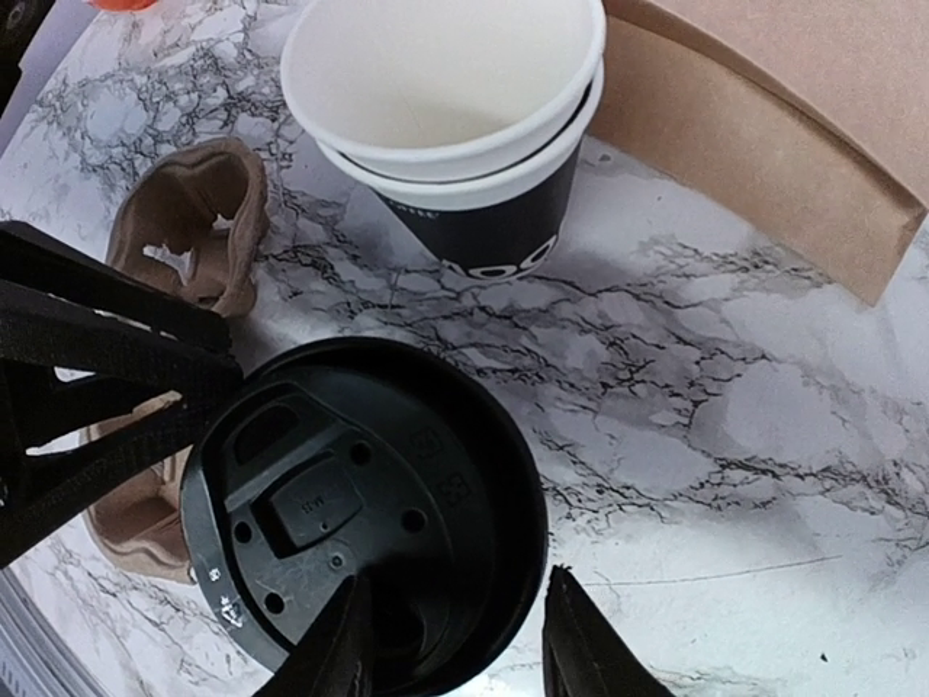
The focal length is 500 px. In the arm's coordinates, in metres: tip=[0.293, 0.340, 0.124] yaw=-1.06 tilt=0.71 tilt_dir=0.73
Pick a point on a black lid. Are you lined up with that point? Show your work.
Black lid: at (363, 494)
Going straight down, the gripper lands at: (458, 597)
Error right in the image ≈ -0.020 m
Error up in the image ≈ 0.022 m
Image right, in the arm's axes = (cos(yaw), sin(yaw)) = (cos(-1.06), sin(-1.06)) = (0.489, -0.872)
Image up, in the arm's axes = (-sin(yaw), cos(yaw)) = (0.872, 0.489)
Move = error right × image right + error up × image up = -0.020 × (0.489, -0.872) + 0.022 × (0.872, 0.489) = (0.009, 0.028) m
Target = tip + move = (0.293, 0.340) + (0.009, 0.028) = (0.302, 0.368) m
Distance to move = √(0.009² + 0.028²) = 0.029 m
Lined up (within 0.02 m)? 0.029 ≥ 0.02, so no
